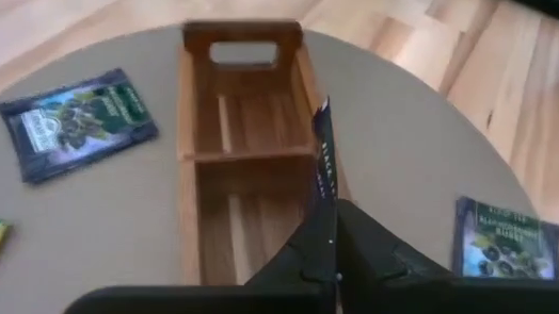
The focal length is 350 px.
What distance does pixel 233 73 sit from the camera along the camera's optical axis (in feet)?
0.729

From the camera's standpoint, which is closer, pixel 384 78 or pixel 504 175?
pixel 504 175

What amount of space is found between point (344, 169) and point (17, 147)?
19.8 cm

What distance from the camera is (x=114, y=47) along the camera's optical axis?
0.885 feet

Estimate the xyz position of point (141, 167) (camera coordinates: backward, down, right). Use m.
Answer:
(-0.216, 0.006, -0.084)

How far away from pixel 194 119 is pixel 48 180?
0.097 meters

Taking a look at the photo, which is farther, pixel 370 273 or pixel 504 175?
pixel 504 175

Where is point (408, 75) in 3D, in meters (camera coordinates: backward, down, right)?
(-0.287, -0.070, 0.109)

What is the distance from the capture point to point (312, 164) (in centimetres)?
18.2

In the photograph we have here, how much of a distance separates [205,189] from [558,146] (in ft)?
0.895

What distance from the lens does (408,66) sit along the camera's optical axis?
0.294 meters

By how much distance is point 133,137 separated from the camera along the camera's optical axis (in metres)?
0.223

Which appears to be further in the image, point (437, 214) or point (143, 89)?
point (143, 89)

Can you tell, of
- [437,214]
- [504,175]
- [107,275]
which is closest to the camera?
[107,275]

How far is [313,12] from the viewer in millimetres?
322

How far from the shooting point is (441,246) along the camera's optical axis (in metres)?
0.203

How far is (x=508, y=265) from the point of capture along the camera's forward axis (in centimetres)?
19.5

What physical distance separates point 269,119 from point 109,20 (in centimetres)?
16.7

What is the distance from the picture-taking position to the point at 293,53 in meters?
0.216

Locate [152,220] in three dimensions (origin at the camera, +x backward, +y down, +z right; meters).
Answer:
(-0.198, 0.036, -0.071)

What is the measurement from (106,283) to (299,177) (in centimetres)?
11.1

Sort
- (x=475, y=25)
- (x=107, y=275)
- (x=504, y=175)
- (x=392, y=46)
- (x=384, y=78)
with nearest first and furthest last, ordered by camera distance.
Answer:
(x=107, y=275) → (x=504, y=175) → (x=384, y=78) → (x=392, y=46) → (x=475, y=25)

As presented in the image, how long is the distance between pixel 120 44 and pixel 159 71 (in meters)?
0.044
